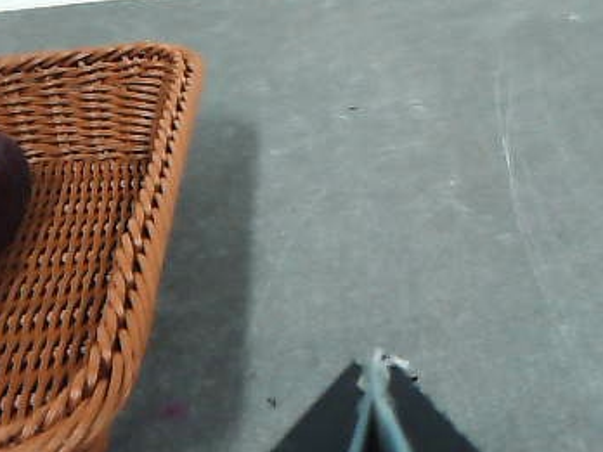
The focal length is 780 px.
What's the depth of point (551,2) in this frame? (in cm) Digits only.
61.2
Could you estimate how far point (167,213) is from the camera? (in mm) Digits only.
298
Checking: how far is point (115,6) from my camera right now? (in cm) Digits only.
70.0
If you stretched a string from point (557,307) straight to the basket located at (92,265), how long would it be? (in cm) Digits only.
20.3
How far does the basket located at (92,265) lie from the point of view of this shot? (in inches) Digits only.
14.2
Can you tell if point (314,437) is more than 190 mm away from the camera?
No.
